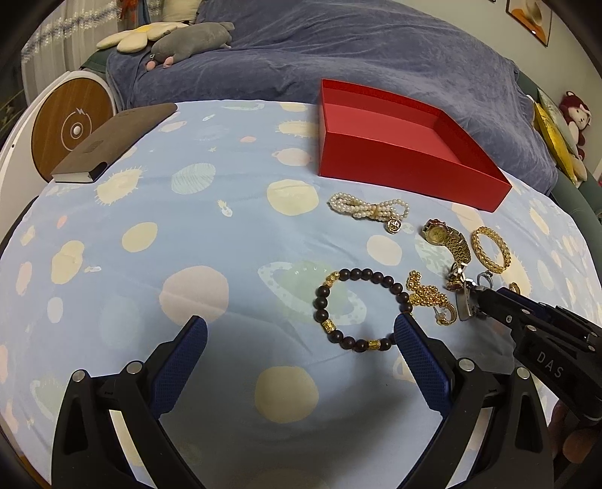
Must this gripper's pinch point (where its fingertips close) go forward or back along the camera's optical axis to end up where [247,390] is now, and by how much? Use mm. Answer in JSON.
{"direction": "back", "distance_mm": 22}

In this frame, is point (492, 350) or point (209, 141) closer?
point (492, 350)

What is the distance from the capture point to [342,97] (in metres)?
0.342

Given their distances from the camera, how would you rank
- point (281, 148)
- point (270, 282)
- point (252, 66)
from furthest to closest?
point (252, 66) → point (281, 148) → point (270, 282)

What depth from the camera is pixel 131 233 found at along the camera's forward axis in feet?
0.526

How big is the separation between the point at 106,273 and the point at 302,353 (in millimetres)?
161

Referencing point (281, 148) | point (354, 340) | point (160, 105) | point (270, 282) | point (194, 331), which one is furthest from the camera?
point (160, 105)

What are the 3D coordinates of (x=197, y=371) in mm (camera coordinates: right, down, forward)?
(-60, 67, 111)

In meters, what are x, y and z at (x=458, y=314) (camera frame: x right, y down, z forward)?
(0.120, 0.048, 0.147)

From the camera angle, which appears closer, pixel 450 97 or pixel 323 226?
pixel 323 226

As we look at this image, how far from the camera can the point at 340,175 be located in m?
0.217

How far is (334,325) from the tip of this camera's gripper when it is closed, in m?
0.021

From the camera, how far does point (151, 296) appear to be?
5.24 inches

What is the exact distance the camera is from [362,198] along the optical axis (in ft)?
0.674

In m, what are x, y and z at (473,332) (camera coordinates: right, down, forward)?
(0.134, 0.062, 0.138)

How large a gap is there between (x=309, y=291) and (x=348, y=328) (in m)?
0.035

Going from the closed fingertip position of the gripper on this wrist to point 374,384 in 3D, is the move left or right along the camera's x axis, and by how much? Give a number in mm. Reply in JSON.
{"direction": "right", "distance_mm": 42}

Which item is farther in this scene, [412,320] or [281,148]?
[281,148]

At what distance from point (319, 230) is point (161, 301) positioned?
0.416 ft

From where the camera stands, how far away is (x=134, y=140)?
242 mm

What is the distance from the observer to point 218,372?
11.3 cm

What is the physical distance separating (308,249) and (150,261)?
0.119 metres

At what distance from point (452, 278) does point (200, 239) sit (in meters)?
0.201

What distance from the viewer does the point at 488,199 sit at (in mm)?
214

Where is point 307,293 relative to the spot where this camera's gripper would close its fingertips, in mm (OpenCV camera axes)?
(3, -9, 17)

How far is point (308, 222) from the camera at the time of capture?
0.183m

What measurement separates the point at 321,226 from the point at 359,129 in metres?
0.211
